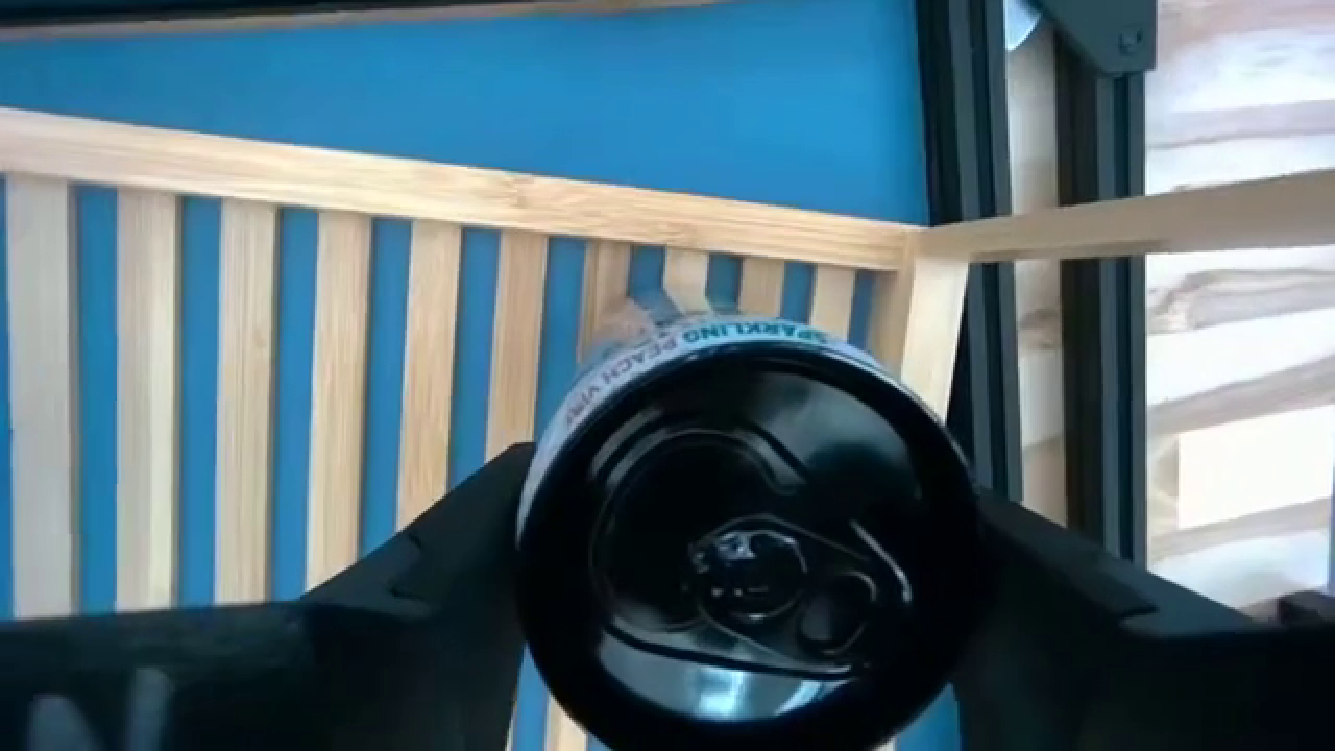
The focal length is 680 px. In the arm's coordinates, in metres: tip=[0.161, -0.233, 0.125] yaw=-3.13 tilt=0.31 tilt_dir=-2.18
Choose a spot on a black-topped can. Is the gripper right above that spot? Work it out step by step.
Black-topped can: pixel (754, 591)
Going straight down, the gripper lands at: (738, 493)
Gap right in the image ≈ -0.006 m (measured in the arm's xy plane; from this camera angle, the point appears right of the landing spot)
Gap up in the image ≈ -0.003 m
Image right, in the arm's axes = (cos(yaw), sin(yaw)) = (cos(-3.13), sin(-3.13)) = (-1.000, -0.012)
Image up, in the arm's axes = (-sin(yaw), cos(yaw)) = (0.012, -1.000)
Move = gap right × image right + gap up × image up = -0.006 × (-1.000, -0.012) + (-0.003) × (0.012, -1.000) = (0.006, 0.003) m
Goal = tip + move = (0.161, -0.233) + (0.006, 0.003) = (0.167, -0.230) m
Distance to move = √(0.006² + 0.003²) = 0.007 m
Lined up (within 0.02 m)? 0.007 < 0.02, so yes
